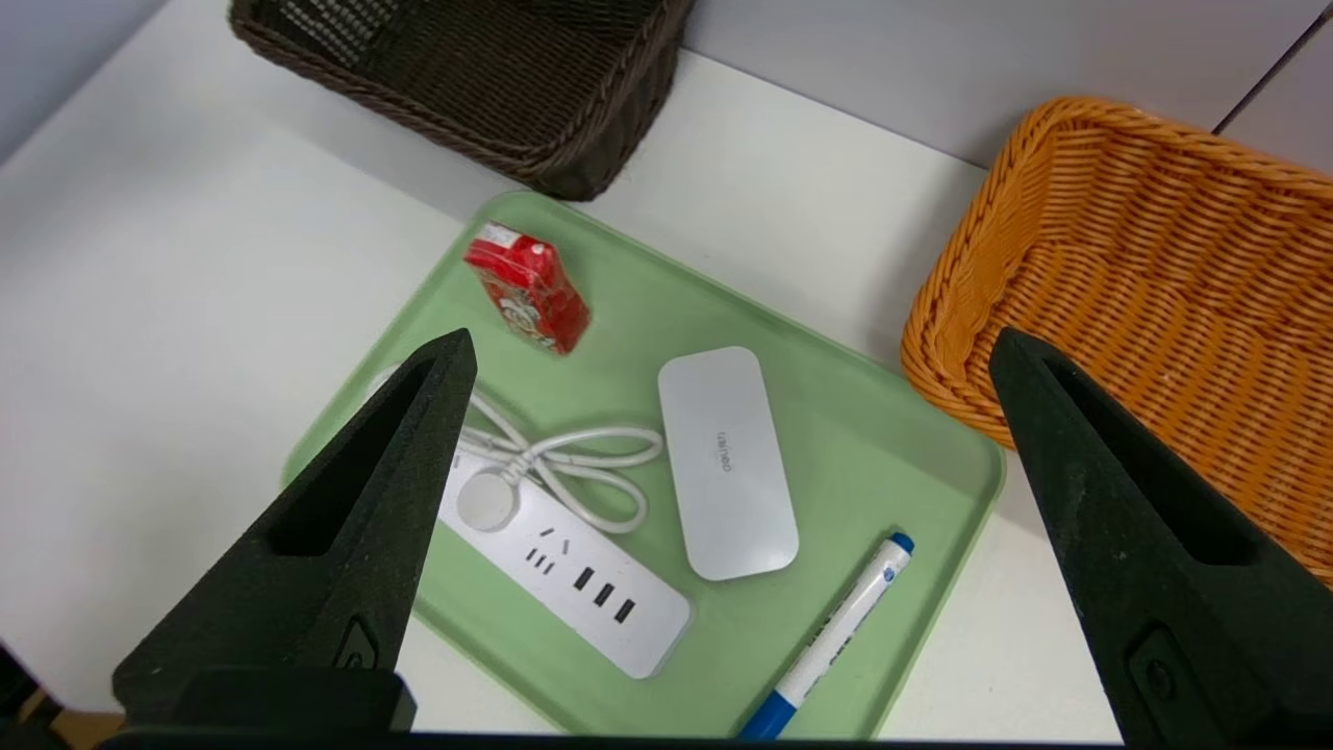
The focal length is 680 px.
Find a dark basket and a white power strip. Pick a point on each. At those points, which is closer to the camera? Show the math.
Dark basket: pixel (525, 81), depth: about 51.5 cm
White power strip: pixel (562, 560), depth: about 36.9 cm
Depths: 36.9 < 51.5
Answer: white power strip
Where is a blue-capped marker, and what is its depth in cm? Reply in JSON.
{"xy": [779, 706], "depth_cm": 34.5}
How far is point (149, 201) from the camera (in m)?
0.542
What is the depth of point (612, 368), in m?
0.436
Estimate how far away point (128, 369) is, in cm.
48.9
